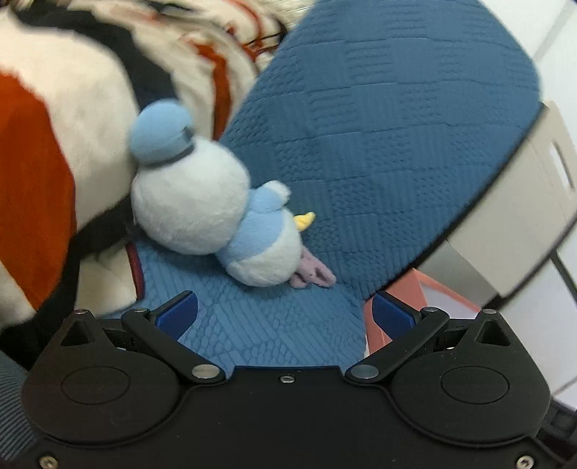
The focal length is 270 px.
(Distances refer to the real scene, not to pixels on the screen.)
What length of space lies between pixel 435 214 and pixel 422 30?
283mm

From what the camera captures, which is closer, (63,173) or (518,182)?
(63,173)

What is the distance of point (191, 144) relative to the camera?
0.799 ft

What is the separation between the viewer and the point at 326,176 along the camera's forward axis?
1.289 ft

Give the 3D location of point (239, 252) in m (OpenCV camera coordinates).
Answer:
(-0.057, 0.021, 0.310)

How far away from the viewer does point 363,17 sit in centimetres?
25.9

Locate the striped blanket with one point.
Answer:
[51, 161]

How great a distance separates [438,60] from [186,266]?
441mm

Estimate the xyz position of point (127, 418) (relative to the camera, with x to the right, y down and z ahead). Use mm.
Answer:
(-34, 39, 40)

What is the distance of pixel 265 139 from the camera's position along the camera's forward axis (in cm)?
37.2

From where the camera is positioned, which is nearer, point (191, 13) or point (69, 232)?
point (69, 232)

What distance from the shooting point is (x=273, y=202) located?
0.321m

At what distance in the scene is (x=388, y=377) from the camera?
6.1 cm

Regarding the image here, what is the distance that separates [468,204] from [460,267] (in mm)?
161

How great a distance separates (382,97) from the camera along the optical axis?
316mm

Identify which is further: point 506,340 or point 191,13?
point 191,13

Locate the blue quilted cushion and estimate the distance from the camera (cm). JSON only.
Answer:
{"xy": [378, 125], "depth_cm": 34.1}

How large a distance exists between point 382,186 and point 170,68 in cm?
34.3

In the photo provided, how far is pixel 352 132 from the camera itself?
35.4 cm
